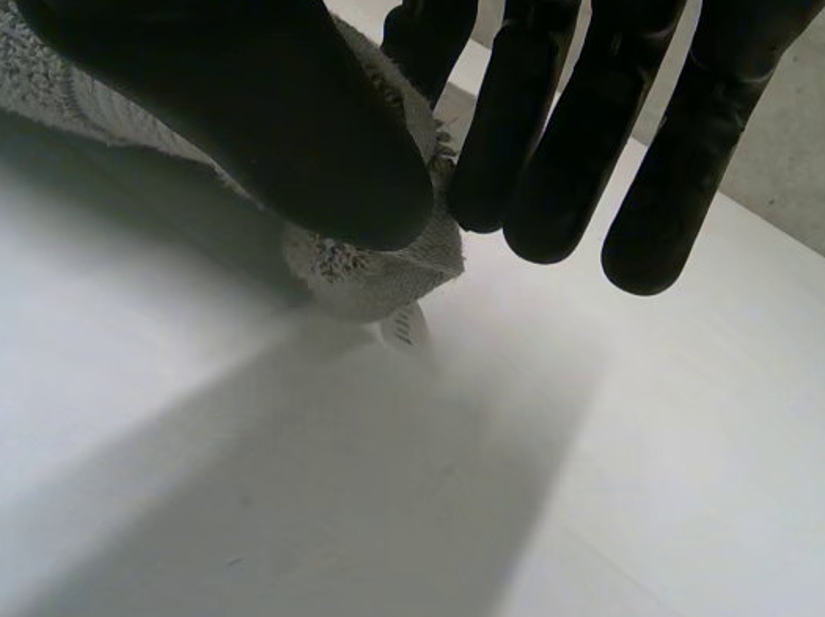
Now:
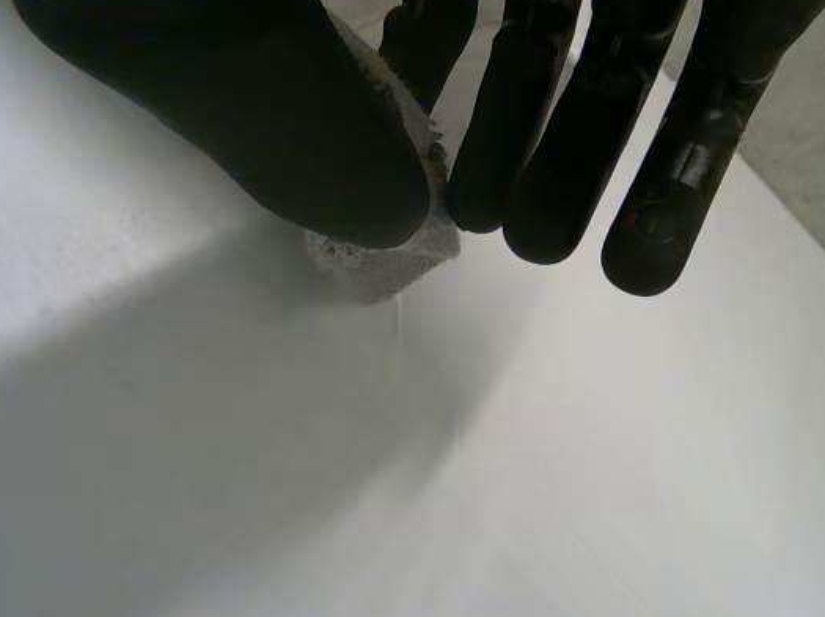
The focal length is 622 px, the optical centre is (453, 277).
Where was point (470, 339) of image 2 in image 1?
[642, 451]
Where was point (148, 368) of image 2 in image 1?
[365, 544]
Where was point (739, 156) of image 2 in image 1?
[777, 228]
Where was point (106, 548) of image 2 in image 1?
out of view
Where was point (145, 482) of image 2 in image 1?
out of view
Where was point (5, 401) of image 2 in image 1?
[241, 611]
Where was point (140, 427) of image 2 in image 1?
[379, 616]
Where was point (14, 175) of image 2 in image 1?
[185, 363]
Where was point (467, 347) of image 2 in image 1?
[643, 460]
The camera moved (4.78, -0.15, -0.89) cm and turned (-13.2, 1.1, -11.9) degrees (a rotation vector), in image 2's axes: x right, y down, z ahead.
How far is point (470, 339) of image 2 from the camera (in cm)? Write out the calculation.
Same point in image 1: (642, 451)
Lens distortion: small
Corrected for the turn = (642, 451) rotated by (13.2, -1.1, 11.9) degrees = (598, 336)
Shift in x = 598 − 470 = 128 px
Pixels from centre = 598 − 453 = 145 px
Depth = (focal length × move right − pixels from centre × move ahead) / shift = (622 × 4.78 − 145 × (-0.89)) / 128 = (2973.16 − (-129.05)) / 128 = 3102.21 / 128 = 24.2 cm
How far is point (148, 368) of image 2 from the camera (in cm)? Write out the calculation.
Same point in image 1: (365, 544)
Lens distortion: small
Corrected for the turn = (365, 544) rotated by (13.2, -1.1, 11.9) degrees = (323, 366)
Shift in x = 323 − 148 = 175 px
Pixels from centre = 323 − 453 = -130 px
Depth = (focal length × move right − pixels from centre × move ahead) / shift = (622 × 4.78 − (-130) × (-0.89)) / 175 = (2973.16 − 115.7) / 175 = 2857.46 / 175 = 16.3 cm
